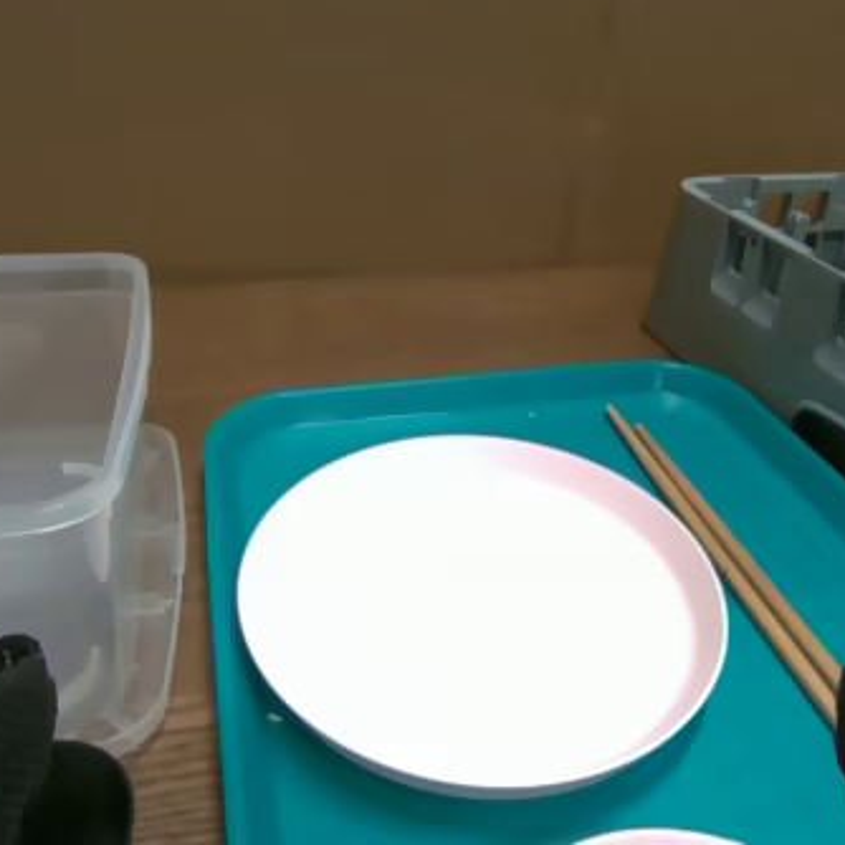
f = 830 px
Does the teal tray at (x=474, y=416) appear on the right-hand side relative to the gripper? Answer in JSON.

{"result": true}

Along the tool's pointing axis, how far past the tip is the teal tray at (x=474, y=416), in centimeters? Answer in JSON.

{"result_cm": 33.5}

